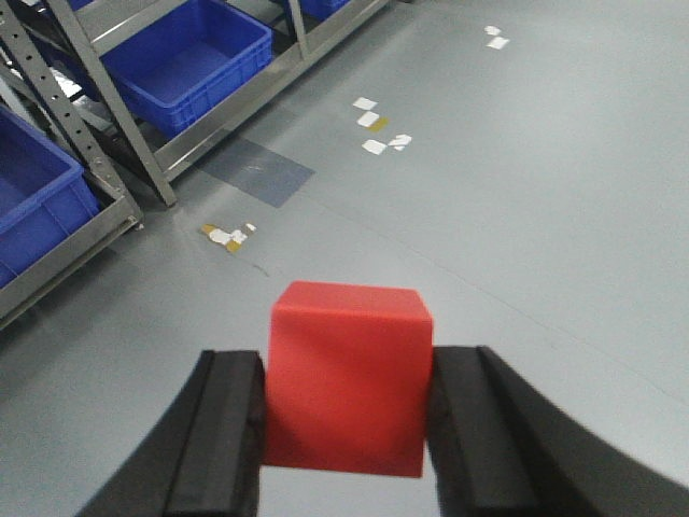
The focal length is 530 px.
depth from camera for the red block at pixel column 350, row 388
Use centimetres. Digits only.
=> 10.2
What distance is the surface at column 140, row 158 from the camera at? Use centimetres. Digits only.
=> 161.2
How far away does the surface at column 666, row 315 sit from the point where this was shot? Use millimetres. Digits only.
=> 1167
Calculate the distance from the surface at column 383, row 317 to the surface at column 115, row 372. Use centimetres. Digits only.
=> 118.1
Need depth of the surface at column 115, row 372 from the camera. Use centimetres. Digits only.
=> 114.4
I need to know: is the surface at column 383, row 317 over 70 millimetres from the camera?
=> Yes
